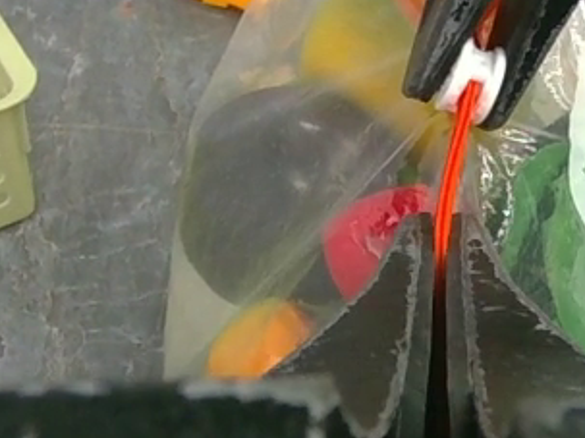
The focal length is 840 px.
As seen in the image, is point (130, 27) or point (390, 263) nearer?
point (390, 263)

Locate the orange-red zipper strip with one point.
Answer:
(454, 184)

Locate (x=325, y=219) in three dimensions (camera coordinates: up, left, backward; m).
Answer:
(0.000, -0.008, -0.187)

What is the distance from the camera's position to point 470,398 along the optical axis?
0.074 metres

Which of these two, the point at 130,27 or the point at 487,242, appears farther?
the point at 130,27

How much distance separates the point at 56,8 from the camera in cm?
54.0

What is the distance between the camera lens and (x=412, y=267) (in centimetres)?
11.6

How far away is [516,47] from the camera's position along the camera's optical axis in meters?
0.148

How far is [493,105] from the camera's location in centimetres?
15.6

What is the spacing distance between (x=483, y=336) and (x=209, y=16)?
480 mm

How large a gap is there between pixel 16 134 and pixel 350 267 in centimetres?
25.5

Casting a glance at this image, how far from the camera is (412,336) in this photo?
93 mm

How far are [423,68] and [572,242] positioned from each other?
5.5 centimetres

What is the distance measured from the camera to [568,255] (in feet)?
0.579

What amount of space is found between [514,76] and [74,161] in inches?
13.51

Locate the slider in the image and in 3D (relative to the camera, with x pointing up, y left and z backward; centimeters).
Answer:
(485, 72), at (2.7, -3.6, -15.0)

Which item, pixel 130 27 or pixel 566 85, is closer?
pixel 566 85

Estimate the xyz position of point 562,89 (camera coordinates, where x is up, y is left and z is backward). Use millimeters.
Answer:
(29, -62, -183)

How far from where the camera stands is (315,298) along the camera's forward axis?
0.178 m
